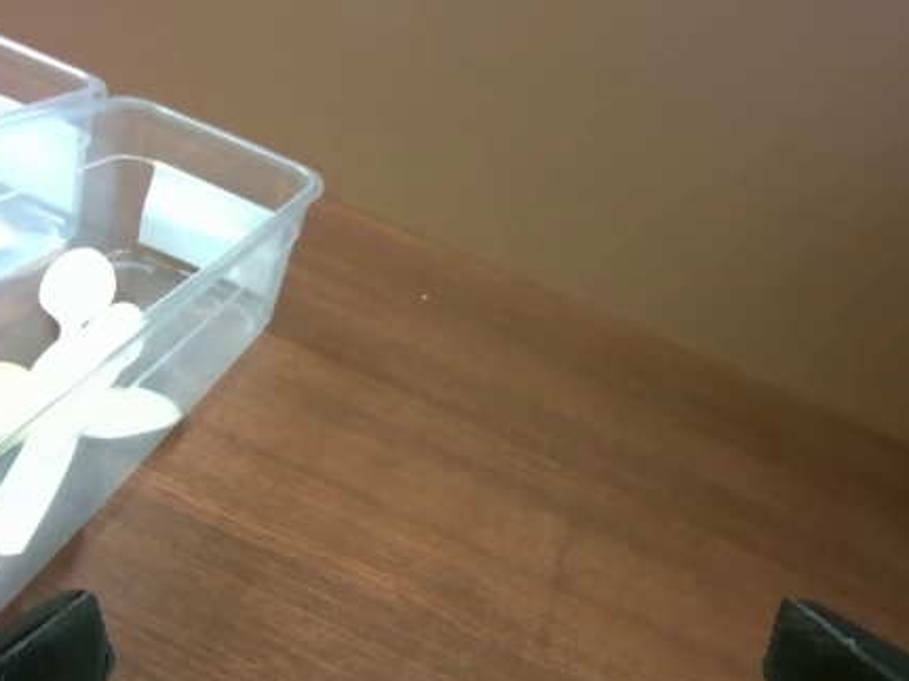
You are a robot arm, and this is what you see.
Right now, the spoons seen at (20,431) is 159 mm from the gripper tips.
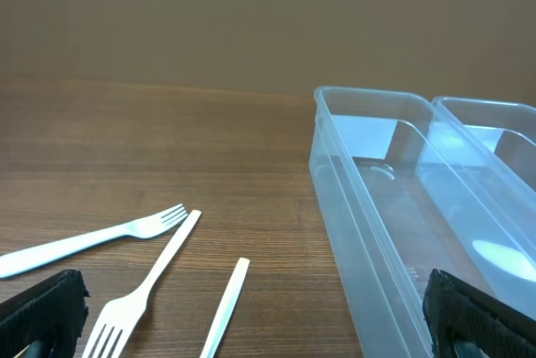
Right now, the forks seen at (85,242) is 258 mm from the gripper tips.
